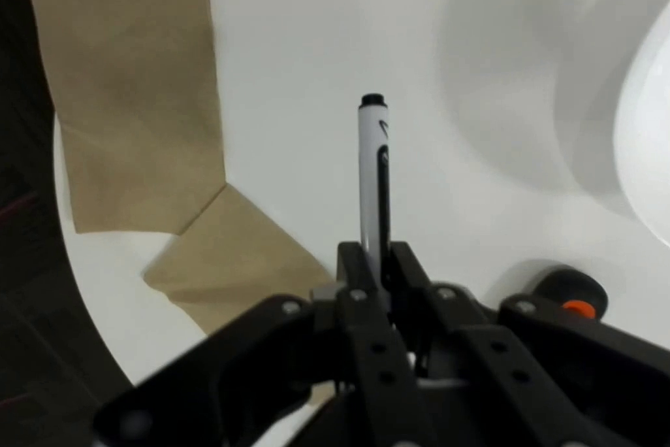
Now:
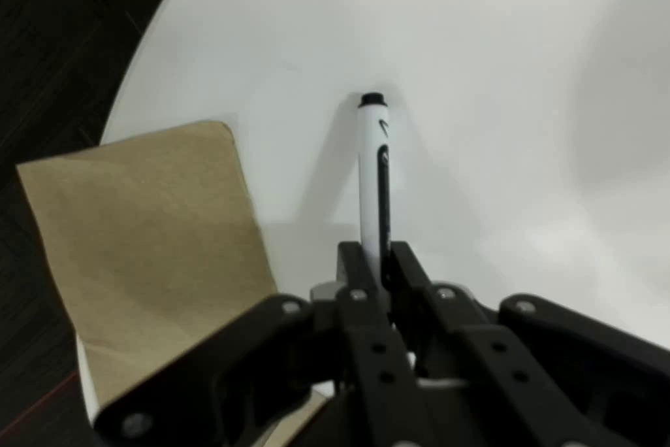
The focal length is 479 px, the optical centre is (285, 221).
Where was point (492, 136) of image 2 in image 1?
[388, 17]
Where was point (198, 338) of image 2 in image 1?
[150, 135]
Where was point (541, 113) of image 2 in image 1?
[423, 6]
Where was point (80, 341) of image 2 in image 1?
[54, 122]
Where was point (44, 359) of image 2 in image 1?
out of view
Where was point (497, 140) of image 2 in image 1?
[391, 21]
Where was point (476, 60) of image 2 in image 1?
out of view
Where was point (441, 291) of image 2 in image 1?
on the gripper
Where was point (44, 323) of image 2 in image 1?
out of view
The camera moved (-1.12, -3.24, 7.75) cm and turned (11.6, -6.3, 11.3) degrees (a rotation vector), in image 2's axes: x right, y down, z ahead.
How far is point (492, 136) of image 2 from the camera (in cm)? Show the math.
In image 1: (388, 17)
Lens distortion: small
Corrected for the turn = (388, 17) rotated by (-11.6, 6.3, -11.3) degrees = (404, 100)
Disparity in x = 404 - 492 = -88 px
Pixels from centre = 404 - 285 = 119 px
Depth = (focal length * move right - pixels from centre * move ahead) / disparity = (479 * (-1.12) - 119 * 7.75) / (-88) = (-536.48 - 922.25) / (-88) = -1458.73 / (-88) = 16.6 cm
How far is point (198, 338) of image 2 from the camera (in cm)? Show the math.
In image 1: (150, 135)
Lens distortion: small
Corrected for the turn = (150, 135) rotated by (-11.6, 6.3, -11.3) degrees = (202, 255)
Disparity in y = 255 - 338 = -83 px
Pixels from centre = 255 - 221 = 34 px
Depth = (focal length * move down - pixels from centre * move ahead) / disparity = (479 * (-3.24) - 34 * 7.75) / (-83) = (-1551.96 - 263.5) / (-83) = -1815.46 / (-83) = 21.9 cm
